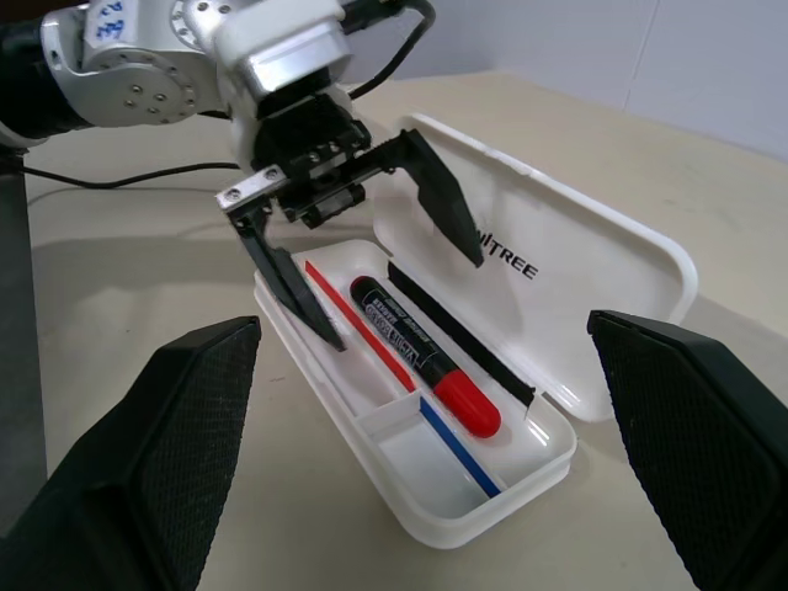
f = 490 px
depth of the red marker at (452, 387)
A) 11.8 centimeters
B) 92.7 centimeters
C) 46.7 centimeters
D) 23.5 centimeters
D
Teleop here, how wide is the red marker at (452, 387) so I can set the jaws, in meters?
0.018 meters.
